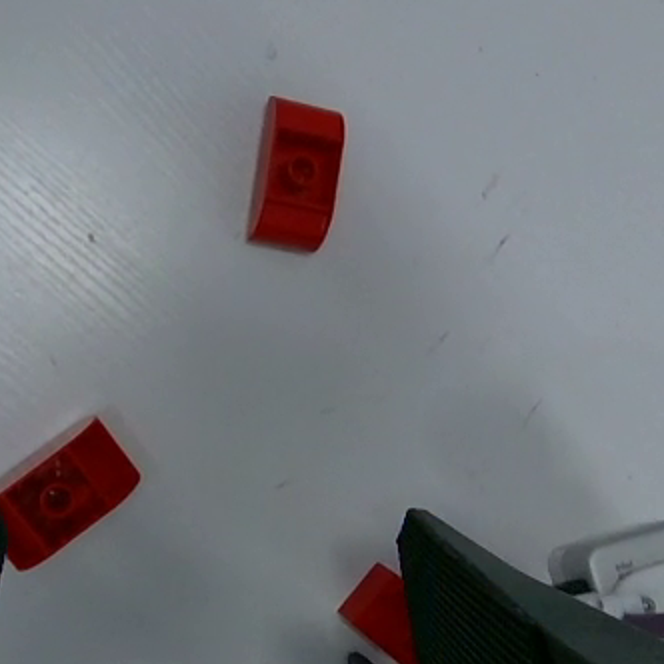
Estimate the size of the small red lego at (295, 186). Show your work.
Physical span ≈ 5.9 cm
Edge pixels: (287, 246), (307, 105)
Span in the image = √((307 - 287)² + (246 - 105)²) = 142 px
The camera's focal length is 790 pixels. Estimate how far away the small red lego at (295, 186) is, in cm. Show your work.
Depth = focal length · physical span / span in the image = 790 · 5.9 / 142 = 32.8 cm
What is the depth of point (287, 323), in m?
0.357
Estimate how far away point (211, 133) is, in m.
0.339
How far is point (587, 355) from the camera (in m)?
0.397
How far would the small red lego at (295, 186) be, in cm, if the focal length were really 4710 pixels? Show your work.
Depth = focal length · physical span / span in the image = 4710 · 5.9 / 142 = 195.7 cm
